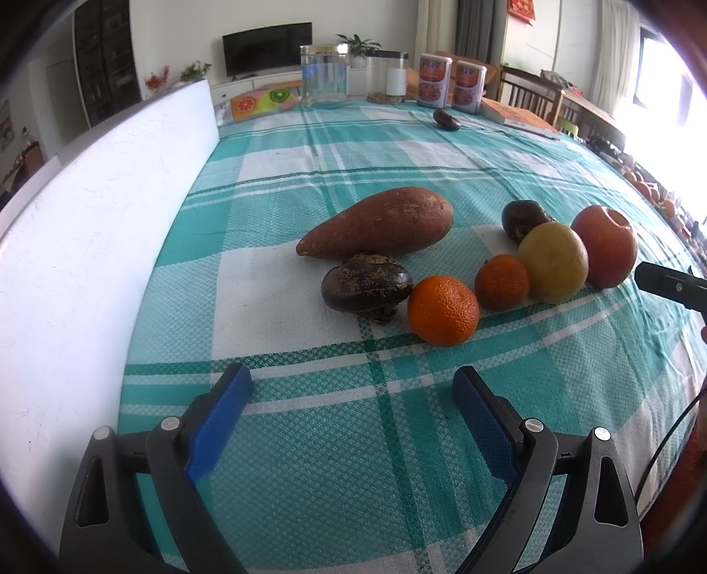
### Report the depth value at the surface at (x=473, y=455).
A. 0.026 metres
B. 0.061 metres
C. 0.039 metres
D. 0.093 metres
D

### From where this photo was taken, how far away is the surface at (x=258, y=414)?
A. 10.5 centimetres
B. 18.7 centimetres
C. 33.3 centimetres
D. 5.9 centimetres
A

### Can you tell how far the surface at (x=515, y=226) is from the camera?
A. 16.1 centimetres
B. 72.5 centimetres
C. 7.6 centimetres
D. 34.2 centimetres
A

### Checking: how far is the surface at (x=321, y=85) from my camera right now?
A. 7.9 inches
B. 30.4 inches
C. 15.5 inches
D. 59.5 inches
C

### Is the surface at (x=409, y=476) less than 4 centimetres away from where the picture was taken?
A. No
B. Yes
A

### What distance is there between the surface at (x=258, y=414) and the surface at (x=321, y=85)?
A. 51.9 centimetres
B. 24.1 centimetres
A

